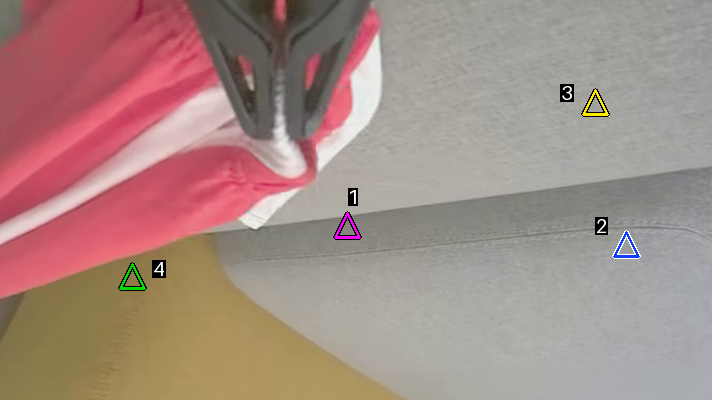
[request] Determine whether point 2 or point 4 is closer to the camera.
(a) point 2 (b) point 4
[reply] a
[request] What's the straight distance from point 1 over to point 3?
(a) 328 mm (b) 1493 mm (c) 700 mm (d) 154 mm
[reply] a
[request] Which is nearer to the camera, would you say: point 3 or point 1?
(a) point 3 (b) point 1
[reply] a
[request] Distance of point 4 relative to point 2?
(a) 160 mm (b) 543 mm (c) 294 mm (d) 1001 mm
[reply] b
